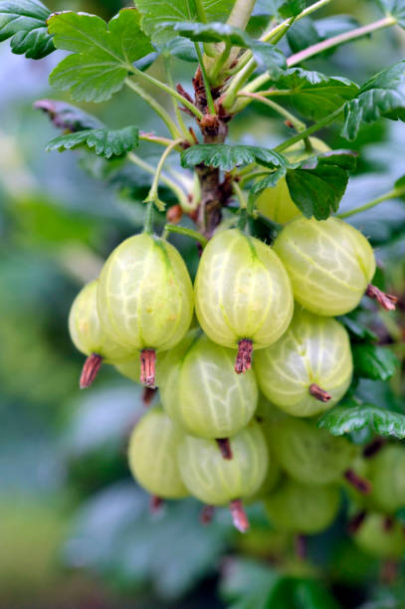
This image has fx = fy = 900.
What's the z-distance of the ripe gooseberry @ (145, 299) from the camera?
A: 7.7 inches
B: 5.2 inches
C: 3.6 inches
B: 5.2 inches
what depth is the spot at pixel (271, 215) at
A: 27.1 inches
B: 6.1 inches
C: 12.9 inches
B: 6.1 inches
In this photo, does the spot at pixel (100, 85) lie less than 3 inches from the point the shot was taken from?
A: Yes
B: No
B: No
Please give distance of the ripe gooseberry @ (145, 299) from the spot at pixel (272, 212).
A: 0.6 inches
B: 1.3 inches
B: 1.3 inches
Estimate the distance between the camera and the spot at pixel (324, 170).
A: 1.1 inches
B: 5.4 inches
C: 3.1 inches
D: 1.8 inches
B: 5.4 inches
